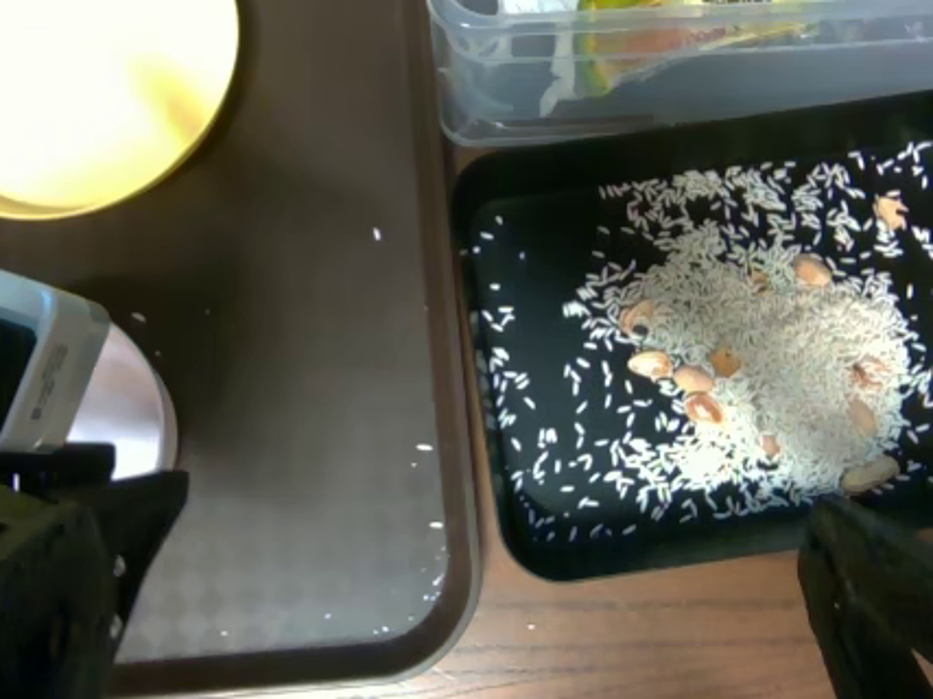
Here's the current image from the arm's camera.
With depth held fixed, what translation aligns the gripper with the brown serving tray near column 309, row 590? Reply in plain English.
Answer: 59 mm left and 180 mm down to line up with the brown serving tray.
